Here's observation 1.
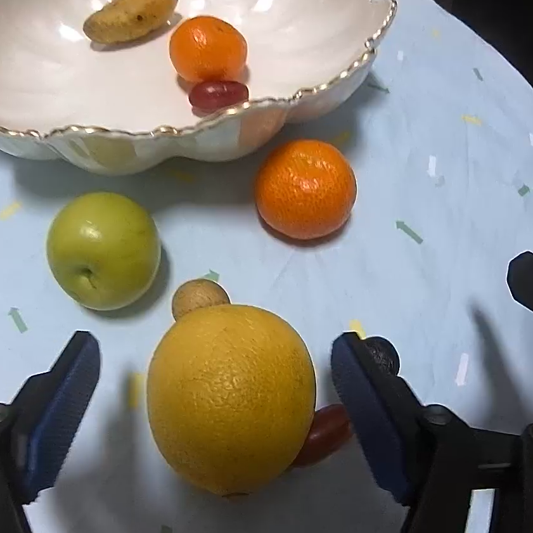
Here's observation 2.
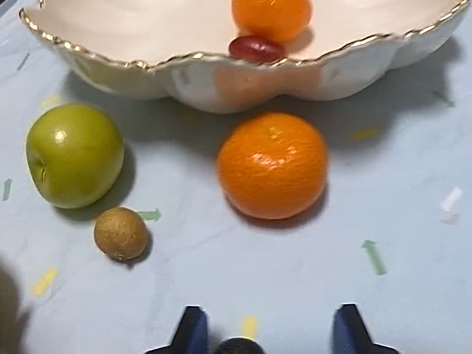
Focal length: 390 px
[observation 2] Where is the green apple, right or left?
Left.
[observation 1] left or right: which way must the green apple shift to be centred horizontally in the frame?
Right.
